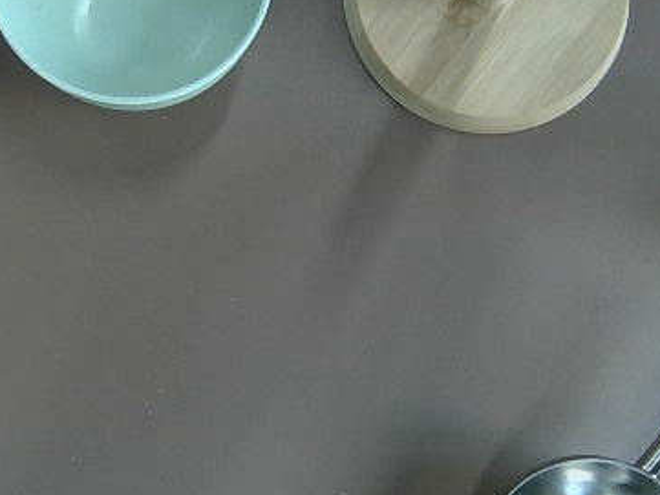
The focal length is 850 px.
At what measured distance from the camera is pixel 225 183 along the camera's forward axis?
1.447 feet

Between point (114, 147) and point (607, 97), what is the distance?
0.263m

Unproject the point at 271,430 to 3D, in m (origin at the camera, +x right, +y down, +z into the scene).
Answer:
(-0.029, 0.092, 0.421)

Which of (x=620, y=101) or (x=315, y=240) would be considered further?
(x=620, y=101)

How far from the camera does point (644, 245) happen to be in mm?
461

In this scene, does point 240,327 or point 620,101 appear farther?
point 620,101

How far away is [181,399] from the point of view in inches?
16.47

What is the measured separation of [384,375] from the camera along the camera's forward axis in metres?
0.433

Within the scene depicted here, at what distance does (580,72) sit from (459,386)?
0.577 feet

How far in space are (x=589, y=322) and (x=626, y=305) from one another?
2.1cm

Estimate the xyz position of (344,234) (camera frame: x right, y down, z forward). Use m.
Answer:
(0.007, -0.006, 0.444)

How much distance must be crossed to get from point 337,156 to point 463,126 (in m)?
0.068

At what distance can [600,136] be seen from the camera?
469 mm

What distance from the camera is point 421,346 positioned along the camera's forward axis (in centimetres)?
43.8

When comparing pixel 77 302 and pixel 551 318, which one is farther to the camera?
pixel 551 318

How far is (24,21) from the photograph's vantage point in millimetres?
405

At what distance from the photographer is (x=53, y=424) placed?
0.409m

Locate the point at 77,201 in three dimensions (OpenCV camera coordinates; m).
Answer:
(-0.130, -0.024, 0.430)

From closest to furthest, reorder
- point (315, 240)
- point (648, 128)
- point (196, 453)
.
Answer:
point (196, 453)
point (315, 240)
point (648, 128)

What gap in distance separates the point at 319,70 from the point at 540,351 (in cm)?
18.7

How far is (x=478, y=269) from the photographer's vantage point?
44.9 cm

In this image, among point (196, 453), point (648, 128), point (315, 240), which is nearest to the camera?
point (196, 453)

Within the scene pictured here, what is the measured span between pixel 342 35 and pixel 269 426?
8.29 inches
